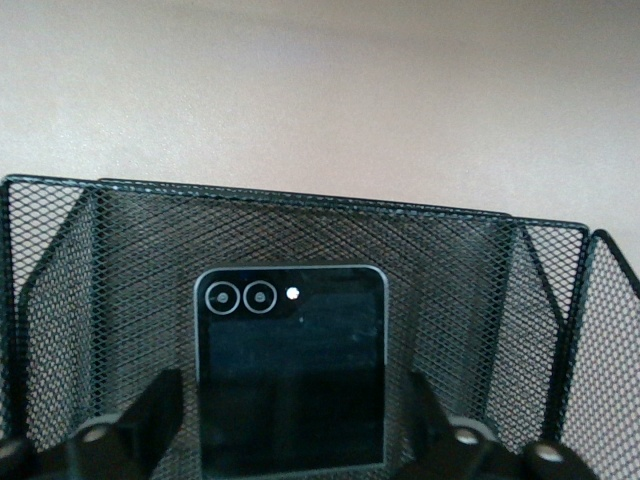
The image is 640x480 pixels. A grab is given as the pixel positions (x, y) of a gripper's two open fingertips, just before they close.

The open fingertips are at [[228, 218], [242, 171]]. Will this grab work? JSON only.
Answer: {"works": true}

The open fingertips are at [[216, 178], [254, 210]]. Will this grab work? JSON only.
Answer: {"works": false, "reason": "slips"}

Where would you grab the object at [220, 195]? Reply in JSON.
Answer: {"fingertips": [[220, 238], [234, 149]]}

